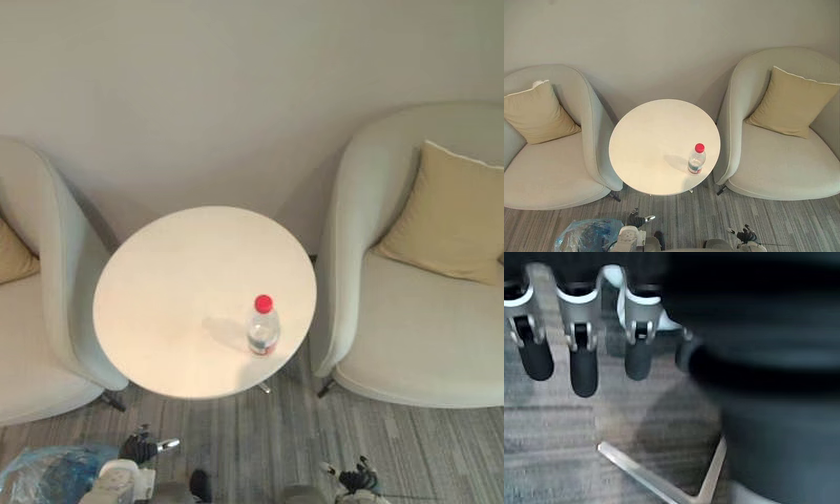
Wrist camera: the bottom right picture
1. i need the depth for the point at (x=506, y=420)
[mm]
~549 mm.
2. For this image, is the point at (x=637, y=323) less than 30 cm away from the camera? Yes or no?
Yes.
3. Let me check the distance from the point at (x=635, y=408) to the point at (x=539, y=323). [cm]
~56.0 cm.
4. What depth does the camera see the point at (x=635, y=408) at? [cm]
~70.0 cm.
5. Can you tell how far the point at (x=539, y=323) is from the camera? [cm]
~14.7 cm.
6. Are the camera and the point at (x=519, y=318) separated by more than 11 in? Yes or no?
No.
